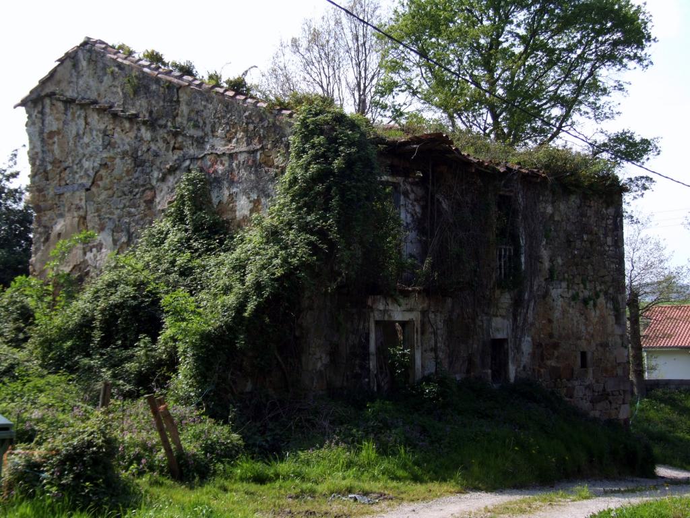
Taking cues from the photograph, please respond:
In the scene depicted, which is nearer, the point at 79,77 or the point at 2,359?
the point at 2,359

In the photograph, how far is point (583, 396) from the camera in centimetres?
1562

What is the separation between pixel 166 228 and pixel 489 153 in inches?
268

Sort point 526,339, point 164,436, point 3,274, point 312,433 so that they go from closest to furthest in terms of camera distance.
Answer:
point 164,436, point 312,433, point 526,339, point 3,274

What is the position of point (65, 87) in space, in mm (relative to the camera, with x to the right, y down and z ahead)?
(-5816, -3571, 15000)

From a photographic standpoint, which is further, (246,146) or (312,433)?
(246,146)

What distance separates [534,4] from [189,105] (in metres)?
13.9

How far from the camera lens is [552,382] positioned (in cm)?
1505

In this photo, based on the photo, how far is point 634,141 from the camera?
2200 cm

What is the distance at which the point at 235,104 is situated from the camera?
12922 mm

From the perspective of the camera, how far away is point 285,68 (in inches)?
1109

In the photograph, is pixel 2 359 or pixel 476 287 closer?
pixel 2 359

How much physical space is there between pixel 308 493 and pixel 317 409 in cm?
219

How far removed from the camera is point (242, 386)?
1058 cm

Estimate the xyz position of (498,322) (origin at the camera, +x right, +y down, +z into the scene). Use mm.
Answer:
(3036, 1256, 14203)

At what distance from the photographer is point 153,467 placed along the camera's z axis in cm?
838

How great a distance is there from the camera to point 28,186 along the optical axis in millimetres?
15398

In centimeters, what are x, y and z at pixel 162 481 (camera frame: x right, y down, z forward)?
(-205, 249, 809)

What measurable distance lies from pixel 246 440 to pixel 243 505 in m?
1.93

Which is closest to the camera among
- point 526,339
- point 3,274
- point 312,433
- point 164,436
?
point 164,436

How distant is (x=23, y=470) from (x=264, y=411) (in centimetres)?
391

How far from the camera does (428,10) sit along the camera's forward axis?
23969mm

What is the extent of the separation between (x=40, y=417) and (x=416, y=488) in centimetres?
460
